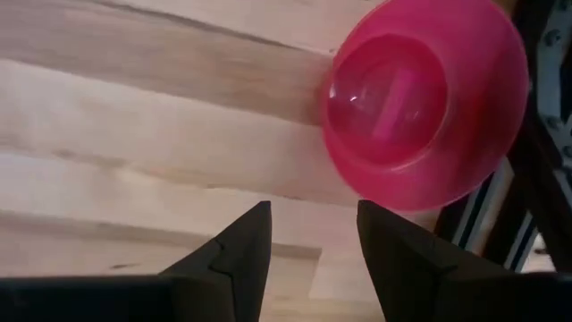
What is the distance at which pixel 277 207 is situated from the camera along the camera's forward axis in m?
0.21

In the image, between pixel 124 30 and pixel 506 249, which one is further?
pixel 506 249

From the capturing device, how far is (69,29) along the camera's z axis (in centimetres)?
15.8

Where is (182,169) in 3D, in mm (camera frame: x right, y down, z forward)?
(-69, 5, 189)

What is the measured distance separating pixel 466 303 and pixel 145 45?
0.19 meters

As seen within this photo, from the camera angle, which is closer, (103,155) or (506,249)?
(103,155)

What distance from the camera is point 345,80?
7.46 inches

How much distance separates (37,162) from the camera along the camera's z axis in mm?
174

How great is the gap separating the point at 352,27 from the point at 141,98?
0.447ft

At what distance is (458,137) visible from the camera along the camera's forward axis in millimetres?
198

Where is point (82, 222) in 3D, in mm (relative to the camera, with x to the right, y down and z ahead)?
(-134, 39, 188)

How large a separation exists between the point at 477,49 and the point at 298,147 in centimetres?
12.6

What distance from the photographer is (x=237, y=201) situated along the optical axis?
201 mm

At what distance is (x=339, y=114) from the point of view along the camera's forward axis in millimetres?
195

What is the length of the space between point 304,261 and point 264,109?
118 millimetres

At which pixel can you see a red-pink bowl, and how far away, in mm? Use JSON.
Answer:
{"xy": [424, 98], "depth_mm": 199}

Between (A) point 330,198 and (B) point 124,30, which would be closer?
(B) point 124,30

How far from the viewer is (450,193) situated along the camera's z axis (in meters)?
0.19
